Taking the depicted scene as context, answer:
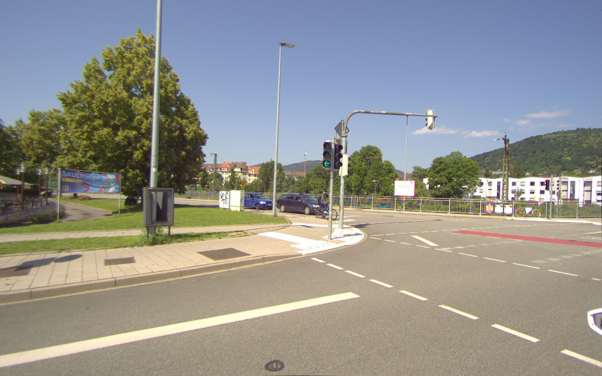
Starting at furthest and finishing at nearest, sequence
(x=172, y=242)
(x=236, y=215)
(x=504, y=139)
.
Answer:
(x=504, y=139)
(x=236, y=215)
(x=172, y=242)

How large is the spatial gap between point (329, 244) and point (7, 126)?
55.6 meters

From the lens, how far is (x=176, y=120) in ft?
71.6

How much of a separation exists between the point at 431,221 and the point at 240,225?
11062mm

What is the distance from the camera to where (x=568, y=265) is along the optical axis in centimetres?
680

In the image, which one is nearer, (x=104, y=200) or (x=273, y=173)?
(x=273, y=173)

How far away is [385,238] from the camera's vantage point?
10.3 m

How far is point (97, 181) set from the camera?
48.3ft

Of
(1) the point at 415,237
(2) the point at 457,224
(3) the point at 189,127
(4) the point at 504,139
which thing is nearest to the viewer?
(1) the point at 415,237

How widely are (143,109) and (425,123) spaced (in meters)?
16.6

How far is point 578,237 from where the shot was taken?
1149 centimetres

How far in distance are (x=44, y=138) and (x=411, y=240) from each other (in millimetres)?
38091

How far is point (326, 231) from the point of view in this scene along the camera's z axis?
10.0 m

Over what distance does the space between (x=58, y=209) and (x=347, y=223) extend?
65.3 ft

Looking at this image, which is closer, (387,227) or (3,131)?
(387,227)

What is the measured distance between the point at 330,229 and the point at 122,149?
1752cm

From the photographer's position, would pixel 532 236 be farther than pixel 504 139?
No

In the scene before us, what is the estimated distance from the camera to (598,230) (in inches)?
560

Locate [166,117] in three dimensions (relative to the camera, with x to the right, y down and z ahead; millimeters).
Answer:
(-9405, -4789, 21264)

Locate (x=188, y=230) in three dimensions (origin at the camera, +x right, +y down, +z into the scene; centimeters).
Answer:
(-347, 117, 935)

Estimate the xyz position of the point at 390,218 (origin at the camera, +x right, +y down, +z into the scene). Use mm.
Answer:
(5184, 1622, 18309)

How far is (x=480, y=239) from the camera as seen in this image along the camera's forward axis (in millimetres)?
10402

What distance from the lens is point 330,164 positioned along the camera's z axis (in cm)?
1000
